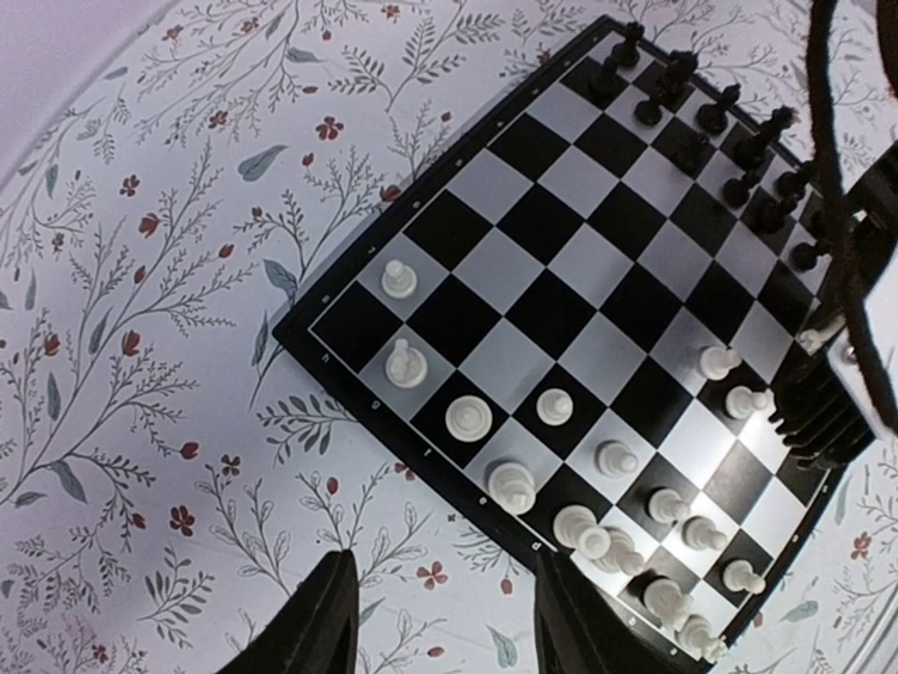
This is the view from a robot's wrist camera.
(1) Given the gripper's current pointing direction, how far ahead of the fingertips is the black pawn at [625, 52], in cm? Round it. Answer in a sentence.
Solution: Ignoring sideways offset, the black pawn at [625, 52] is ahead of the fingertips along the gripper's pointing direction by 22 cm.
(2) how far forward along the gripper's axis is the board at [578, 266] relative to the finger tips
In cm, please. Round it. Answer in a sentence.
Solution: The remaining forward travel before the fingers are even with the board at [578, 266] is 15 cm.
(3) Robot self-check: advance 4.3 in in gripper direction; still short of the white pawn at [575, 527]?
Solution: no
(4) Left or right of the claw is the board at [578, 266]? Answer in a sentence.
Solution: In the photo, the board at [578, 266] is found to the right of the gripper.
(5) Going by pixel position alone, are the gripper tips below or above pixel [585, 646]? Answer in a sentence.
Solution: In the picture, the gripper tips are above pixel [585, 646].
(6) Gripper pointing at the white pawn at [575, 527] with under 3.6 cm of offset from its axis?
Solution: no
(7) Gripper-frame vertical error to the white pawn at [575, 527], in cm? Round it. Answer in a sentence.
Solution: The gripper's vertical error to the white pawn at [575, 527], expressed in its own frame, is 7 cm down.
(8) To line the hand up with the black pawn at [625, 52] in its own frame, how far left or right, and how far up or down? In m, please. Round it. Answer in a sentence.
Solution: Aligning the claw with the black pawn at [625, 52] in gripper coordinates takes 0.10 m to the right and 0.13 m up.
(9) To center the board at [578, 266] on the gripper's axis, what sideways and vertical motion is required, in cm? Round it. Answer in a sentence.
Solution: The sideways and vertical offset from the gripper's axis to the board at [578, 266] is 6 cm to the right and 2 cm up.
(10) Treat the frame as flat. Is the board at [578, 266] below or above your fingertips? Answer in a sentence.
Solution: In the frame, the board at [578, 266] is above the fingertips.
